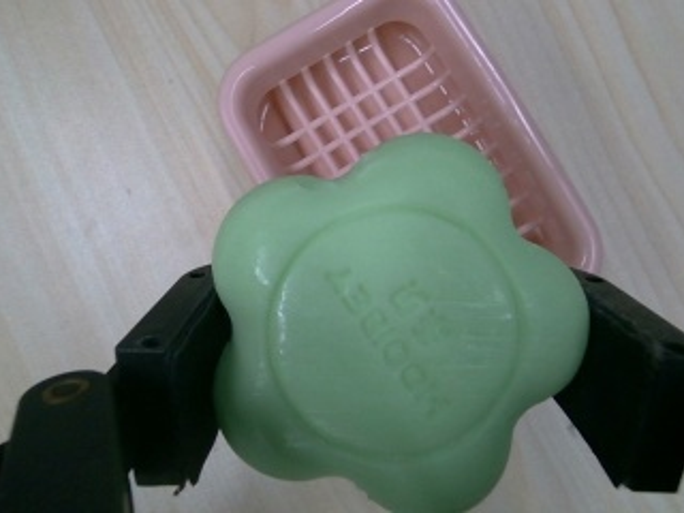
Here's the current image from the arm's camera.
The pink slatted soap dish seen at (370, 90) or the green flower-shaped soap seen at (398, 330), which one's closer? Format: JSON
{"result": "green flower-shaped soap"}
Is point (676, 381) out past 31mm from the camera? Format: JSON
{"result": true}
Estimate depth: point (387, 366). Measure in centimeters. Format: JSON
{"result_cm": 7.0}
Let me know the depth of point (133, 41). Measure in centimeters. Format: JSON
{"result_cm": 18.2}
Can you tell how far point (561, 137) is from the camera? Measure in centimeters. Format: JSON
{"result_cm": 17.7}
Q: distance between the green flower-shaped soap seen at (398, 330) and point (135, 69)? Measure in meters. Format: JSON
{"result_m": 0.166}
